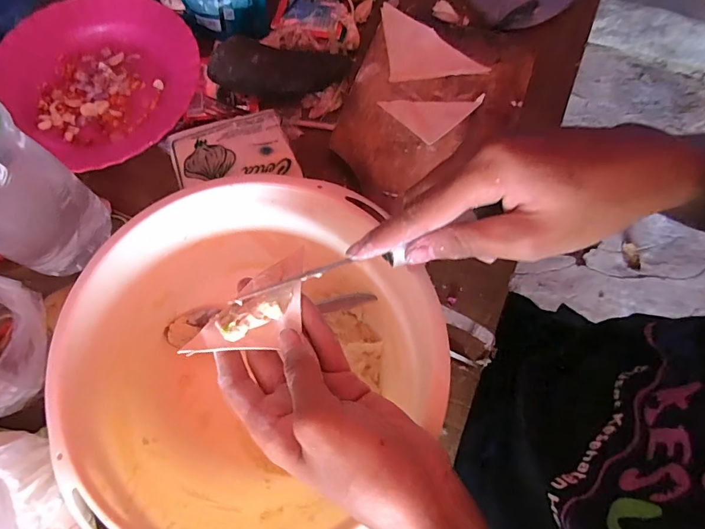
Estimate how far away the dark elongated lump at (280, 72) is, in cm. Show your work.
Edge pixels: (211, 52), (346, 77)
True size ≈ 13.8 cm
Size in the image = √((346 − 211)² + (77 − 52)²) = 137 px
Focal length ≈ 430 px
Depth = focal length × true size ÷ size in the image = 430 × 13.8 ÷ 137 = 43.3 cm
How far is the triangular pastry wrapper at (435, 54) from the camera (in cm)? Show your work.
Edge pixels: (389, 68), (491, 68)
True size ≈ 10.5 cm
Size in the image = 491 − 389 = 102 px
Depth = focal length × true size ÷ size in the image = 430 × 10.5 ÷ 102 = 44.3 cm
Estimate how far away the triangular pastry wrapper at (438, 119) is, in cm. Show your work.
Edge pixels: (377, 103), (484, 95)
True size ≈ 10.6 cm
Size in the image = √((484 − 377)² + (103 − 95)²) = 107 px
Depth = focal length × true size ÷ size in the image = 430 × 10.6 ÷ 107 = 42.6 cm
